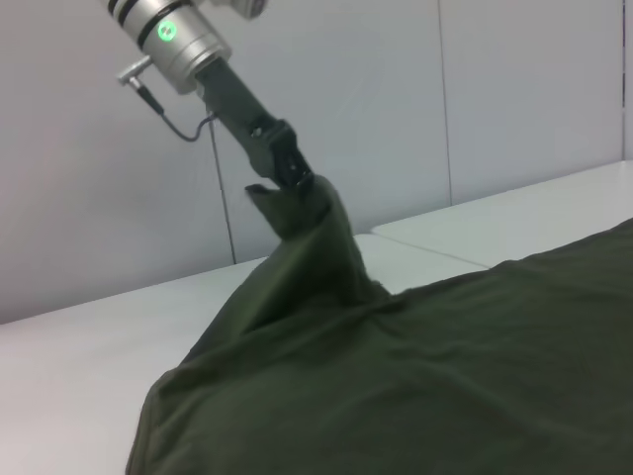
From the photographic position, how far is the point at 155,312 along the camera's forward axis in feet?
2.294

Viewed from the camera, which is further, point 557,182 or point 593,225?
point 557,182

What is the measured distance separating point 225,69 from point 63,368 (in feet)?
1.059

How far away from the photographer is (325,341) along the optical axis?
20.66 inches

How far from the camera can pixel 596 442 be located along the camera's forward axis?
0.358 meters

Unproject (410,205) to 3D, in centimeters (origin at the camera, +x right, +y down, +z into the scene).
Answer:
(15.0, -5.7, 101.1)

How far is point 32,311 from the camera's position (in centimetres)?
77.7

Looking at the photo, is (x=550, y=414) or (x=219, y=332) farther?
(x=219, y=332)

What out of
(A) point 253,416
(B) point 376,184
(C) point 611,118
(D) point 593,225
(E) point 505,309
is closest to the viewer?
(A) point 253,416

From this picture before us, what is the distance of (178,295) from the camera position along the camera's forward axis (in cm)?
74.7

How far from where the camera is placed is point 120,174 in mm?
796

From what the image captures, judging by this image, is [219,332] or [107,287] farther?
[107,287]

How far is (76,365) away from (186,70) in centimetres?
29.8

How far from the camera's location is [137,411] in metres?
0.480

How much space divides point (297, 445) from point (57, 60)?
57.8cm

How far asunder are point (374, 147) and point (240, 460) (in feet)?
2.141

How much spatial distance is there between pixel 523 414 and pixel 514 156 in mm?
767

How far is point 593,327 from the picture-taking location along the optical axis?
510 mm

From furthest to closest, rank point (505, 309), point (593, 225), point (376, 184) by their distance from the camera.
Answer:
point (376, 184)
point (593, 225)
point (505, 309)

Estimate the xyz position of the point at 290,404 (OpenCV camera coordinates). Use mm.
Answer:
(-24, 122, 445)

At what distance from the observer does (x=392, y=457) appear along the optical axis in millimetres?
369

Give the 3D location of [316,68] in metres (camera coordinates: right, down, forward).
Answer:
(-0.008, -0.251, 0.885)

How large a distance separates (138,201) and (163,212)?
0.118 ft
